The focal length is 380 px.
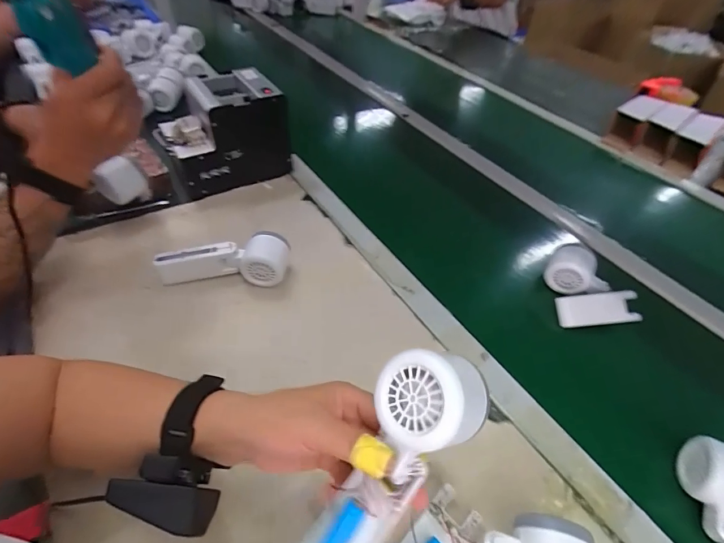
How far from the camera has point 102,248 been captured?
20.31 inches

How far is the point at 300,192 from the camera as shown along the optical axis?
0.646 metres

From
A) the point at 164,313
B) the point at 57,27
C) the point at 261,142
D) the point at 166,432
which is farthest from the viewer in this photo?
the point at 261,142

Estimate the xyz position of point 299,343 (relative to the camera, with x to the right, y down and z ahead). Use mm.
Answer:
(-83, 96, 513)

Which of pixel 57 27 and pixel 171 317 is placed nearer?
pixel 57 27

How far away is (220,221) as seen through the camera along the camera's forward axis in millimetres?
600

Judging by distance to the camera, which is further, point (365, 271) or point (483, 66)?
point (483, 66)

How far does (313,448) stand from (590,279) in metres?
0.454

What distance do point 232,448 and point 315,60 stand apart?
42.90 inches

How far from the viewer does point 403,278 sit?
1.767 feet

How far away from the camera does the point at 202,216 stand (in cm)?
60.2

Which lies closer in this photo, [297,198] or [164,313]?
[164,313]

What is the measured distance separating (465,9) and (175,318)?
136.1 centimetres

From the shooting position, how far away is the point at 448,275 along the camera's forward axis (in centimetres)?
93.2

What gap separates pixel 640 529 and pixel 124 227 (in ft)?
2.300

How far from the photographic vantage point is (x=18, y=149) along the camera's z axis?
586 mm

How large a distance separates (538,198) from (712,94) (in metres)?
1.537

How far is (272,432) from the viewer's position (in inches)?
10.05

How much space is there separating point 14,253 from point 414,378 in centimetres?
44.9

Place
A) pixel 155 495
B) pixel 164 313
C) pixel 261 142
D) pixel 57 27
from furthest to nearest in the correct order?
1. pixel 261 142
2. pixel 164 313
3. pixel 57 27
4. pixel 155 495

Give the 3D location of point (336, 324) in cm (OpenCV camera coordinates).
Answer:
(-3.4, 7.2, 51.7)

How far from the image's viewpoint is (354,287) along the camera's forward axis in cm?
53.1

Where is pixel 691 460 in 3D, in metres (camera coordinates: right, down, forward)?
(0.314, 0.181, 0.367)
